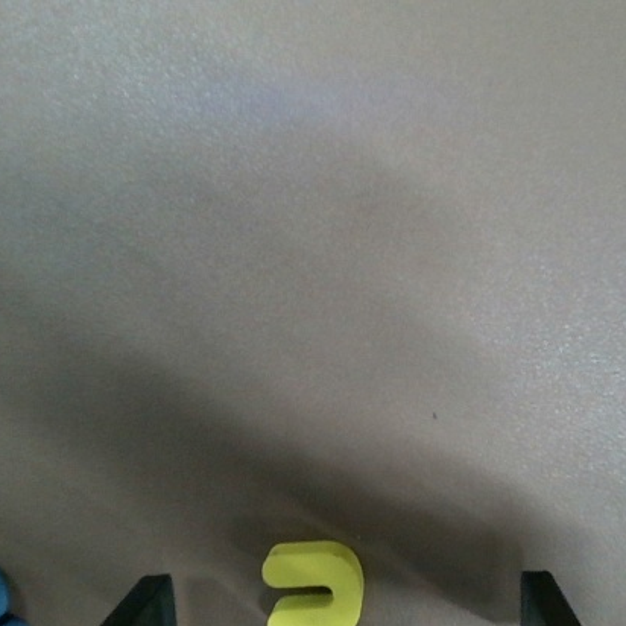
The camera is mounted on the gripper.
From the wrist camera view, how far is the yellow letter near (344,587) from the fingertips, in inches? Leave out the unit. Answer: 0.7
